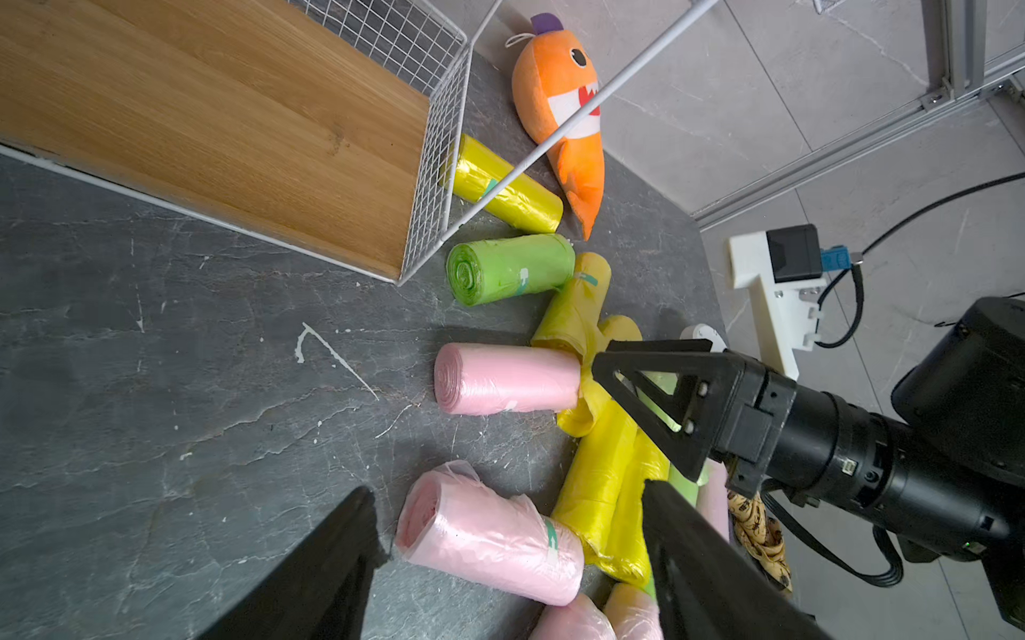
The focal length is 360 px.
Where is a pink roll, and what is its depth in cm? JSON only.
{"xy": [471, 534], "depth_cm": 21.9}
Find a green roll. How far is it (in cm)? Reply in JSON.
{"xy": [496, 270], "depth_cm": 30.2}
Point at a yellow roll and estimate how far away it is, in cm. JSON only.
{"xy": [525, 205], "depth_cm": 37.2}
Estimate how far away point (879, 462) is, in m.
0.19
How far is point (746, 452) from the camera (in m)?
0.19
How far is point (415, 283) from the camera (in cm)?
30.2
